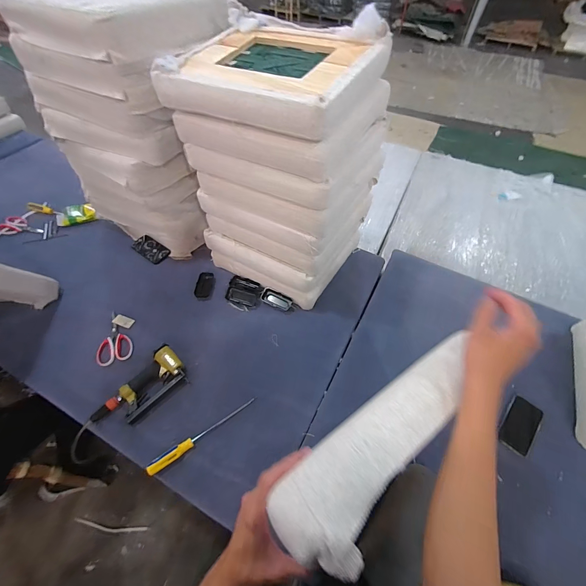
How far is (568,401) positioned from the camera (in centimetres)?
89.5

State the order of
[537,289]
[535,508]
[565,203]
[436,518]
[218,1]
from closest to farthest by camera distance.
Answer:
[436,518], [535,508], [218,1], [537,289], [565,203]

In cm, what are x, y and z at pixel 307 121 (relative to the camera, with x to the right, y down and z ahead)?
(2.9, -34.3, 58.7)

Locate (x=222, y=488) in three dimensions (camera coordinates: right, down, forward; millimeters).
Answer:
(-179, 494, 743)

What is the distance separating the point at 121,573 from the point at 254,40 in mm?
1846

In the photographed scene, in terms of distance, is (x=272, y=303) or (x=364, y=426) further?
(x=272, y=303)

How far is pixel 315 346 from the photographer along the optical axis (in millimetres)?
965

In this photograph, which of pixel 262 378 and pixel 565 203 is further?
pixel 565 203

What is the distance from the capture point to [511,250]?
60.77 inches

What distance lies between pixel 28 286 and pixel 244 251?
0.752m

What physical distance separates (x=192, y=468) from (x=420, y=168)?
7.074 ft

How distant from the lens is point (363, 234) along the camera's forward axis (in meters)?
1.539

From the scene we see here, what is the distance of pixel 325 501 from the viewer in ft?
1.060

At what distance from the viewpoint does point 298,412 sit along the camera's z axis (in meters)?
0.848

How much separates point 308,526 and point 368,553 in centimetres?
34.8

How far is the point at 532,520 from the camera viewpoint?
705 mm

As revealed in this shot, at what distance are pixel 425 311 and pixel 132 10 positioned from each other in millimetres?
1207

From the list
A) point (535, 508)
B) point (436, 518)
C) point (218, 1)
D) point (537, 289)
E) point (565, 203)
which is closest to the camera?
point (436, 518)

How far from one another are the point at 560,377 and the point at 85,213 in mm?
1962

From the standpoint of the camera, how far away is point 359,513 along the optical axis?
0.330 metres

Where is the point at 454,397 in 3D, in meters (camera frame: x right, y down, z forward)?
(0.228, 0.148, 0.414)

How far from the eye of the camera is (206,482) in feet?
2.453

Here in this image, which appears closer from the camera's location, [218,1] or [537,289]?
[218,1]
